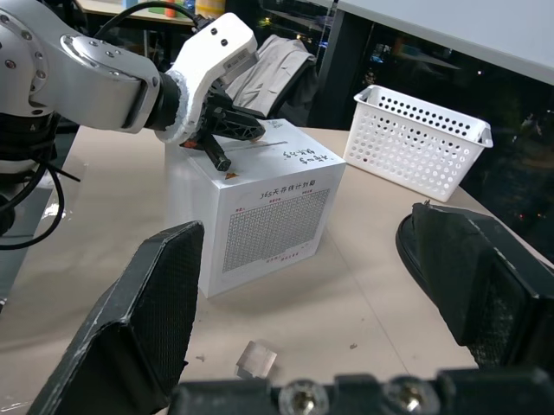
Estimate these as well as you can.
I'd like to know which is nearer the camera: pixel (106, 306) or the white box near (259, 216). Going with pixel (106, 306).
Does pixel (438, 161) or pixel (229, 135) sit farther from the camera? Pixel (438, 161) is further.
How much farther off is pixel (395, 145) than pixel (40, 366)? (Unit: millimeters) by 353 mm
